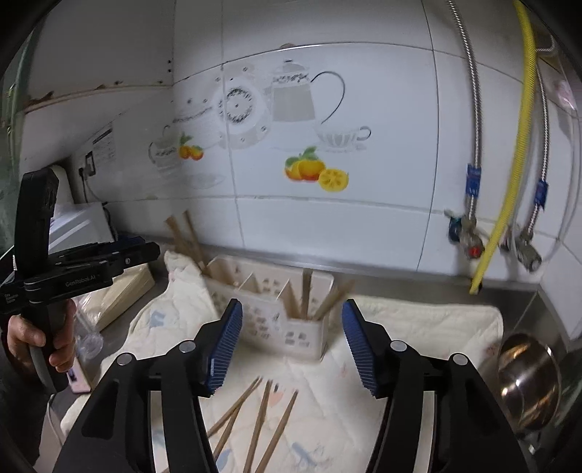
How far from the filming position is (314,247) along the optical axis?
39.3cm

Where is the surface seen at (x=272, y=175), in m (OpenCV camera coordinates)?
(-0.029, -0.117, 0.352)

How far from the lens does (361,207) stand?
329 millimetres

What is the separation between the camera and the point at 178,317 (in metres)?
0.420

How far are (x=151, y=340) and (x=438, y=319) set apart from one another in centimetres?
55.4

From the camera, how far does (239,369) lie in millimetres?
325

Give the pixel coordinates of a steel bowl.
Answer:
(531, 382)

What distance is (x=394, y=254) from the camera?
0.346 metres

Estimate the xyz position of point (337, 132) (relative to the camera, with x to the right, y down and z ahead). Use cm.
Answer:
(6.6, -16.3, 28.5)

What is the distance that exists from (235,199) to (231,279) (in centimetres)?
14.5

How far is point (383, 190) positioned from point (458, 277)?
0.690ft

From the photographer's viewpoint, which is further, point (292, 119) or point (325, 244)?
point (325, 244)

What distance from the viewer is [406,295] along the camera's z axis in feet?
1.131

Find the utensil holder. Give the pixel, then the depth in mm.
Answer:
[269,309], 285 mm

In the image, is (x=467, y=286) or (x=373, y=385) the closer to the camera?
(x=373, y=385)

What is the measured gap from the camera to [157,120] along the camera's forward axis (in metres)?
0.360

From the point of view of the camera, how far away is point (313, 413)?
0.253 m

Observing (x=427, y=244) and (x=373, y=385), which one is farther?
(x=427, y=244)

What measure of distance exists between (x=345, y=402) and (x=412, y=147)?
1.236ft
